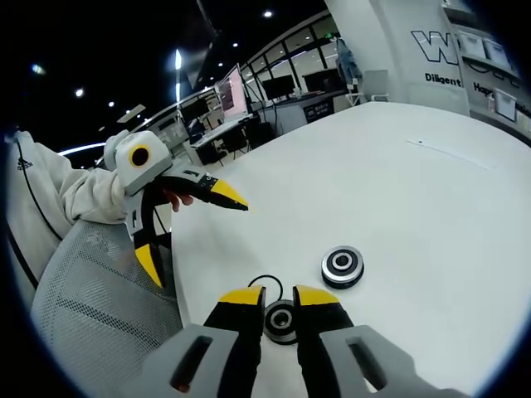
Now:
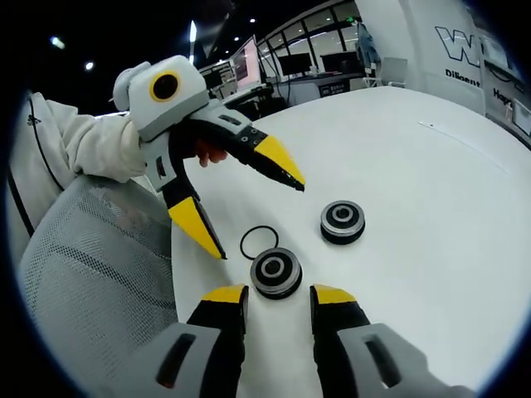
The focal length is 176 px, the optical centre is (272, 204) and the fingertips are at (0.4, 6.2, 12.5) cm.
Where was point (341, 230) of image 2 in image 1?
[342, 277]
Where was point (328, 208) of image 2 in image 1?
[327, 255]
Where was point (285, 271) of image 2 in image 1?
[293, 321]
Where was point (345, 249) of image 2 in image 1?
[347, 292]
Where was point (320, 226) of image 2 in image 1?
[321, 273]
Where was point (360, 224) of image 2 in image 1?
[359, 268]
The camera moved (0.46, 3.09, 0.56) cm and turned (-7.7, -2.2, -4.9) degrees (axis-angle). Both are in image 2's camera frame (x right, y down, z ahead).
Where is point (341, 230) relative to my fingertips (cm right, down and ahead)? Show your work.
Same point in image 1: (342, 277)
Lens distortion: too large to triangulate
Depth ≈ 14.4 cm
Right of the camera ≈ 6.0 cm
Down from the camera ≈ 2.3 cm
From the fingertips = (right, down, depth) - fingertips = (6.0, 2.3, 14.4) - (0.4, 6.2, 12.5) = (5.6, -3.9, 1.9) cm
Between the fingers? no
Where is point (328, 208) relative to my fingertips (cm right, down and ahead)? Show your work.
Same point in image 1: (327, 255)
Lens distortion: too large to triangulate
Depth ≈ 16.7 cm
Right of the camera = (x - centre x) * depth / focal length = (328 - 272) * 16.7 / 176 = 5.3 cm
Down from the camera = (y - centre y) * depth / focal length = (208 - 204) * 16.7 / 176 = 0.4 cm
From the fingertips = (right, down, depth) - fingertips = (5.3, 0.4, 16.7) - (0.4, 6.2, 12.5) = (4.9, -5.8, 4.2) cm
Between the fingers? no
